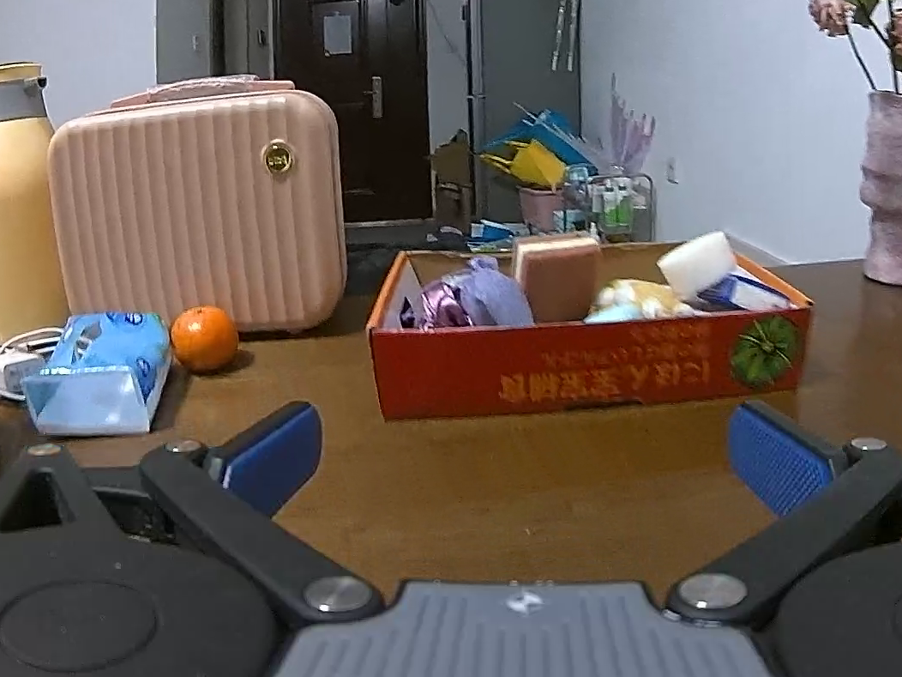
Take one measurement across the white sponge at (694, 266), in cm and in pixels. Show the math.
Real size ≈ 5.8 cm
Endpoints: (668, 282), (730, 246)
Apparent size = sqrt((730 - 668)^2 + (282 - 246)^2) = 72 px
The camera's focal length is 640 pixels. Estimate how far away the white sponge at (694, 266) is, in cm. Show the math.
Distance from the camera = focal length * real size / apparent size = 640 * 5.8 / 72 = 51.6 cm
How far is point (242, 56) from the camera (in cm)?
375.6
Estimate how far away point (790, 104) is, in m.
1.34
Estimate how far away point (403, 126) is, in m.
4.80
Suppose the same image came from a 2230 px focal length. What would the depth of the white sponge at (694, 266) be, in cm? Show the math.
Distance from the camera = focal length * real size / apparent size = 2230 * 5.8 / 72 = 179.6 cm
